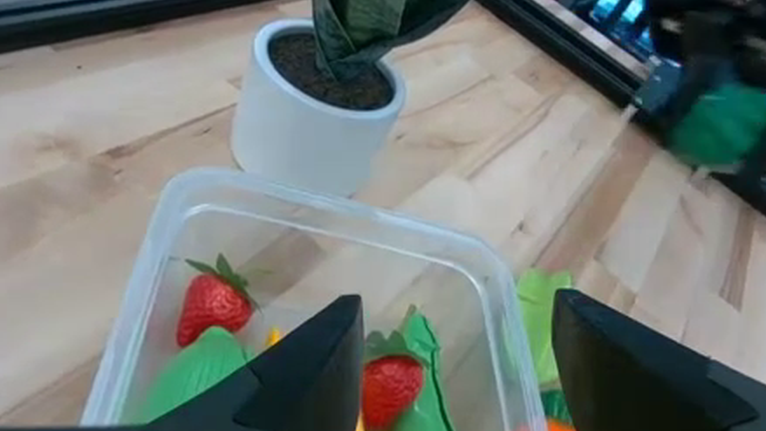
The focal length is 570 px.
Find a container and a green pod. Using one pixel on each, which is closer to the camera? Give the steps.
Container: at (318, 246), depth ≈ 27.6 cm
Green pod: at (206, 362), depth ≈ 22.3 cm
Compare the depths: 22.3 < 27.6
Answer: green pod
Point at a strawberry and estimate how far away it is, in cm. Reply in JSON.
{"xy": [217, 306], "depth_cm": 24.9}
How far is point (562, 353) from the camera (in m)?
0.10
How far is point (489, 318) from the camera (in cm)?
27.9
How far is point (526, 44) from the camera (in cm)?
68.3
